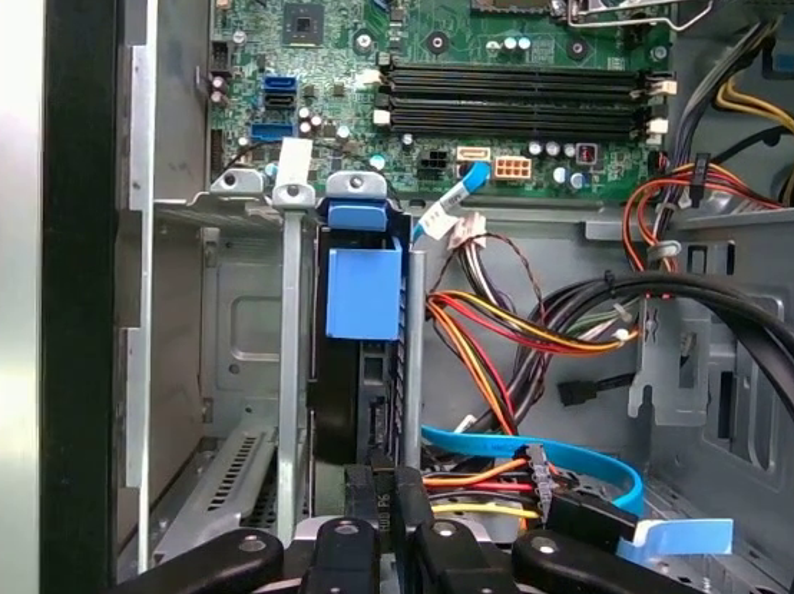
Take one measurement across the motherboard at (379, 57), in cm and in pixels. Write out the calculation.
Real size: about 24.2 cm
Edge pixels: (211, 54), (668, 64)
Size in pixels = sqrt((668 - 211)^2 + (64 - 54)^2) = 457 px
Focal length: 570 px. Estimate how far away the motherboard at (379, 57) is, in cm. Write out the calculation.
Distance = focal length * real size / size in pixels = 570 * 24.2 / 457 = 30.2 cm
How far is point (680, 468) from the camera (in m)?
0.282
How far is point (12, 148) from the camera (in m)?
0.319
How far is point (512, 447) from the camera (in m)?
0.205
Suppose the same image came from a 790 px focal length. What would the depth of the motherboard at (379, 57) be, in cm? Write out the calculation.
Distance = focal length * real size / size in pixels = 790 * 24.2 / 457 = 41.8 cm
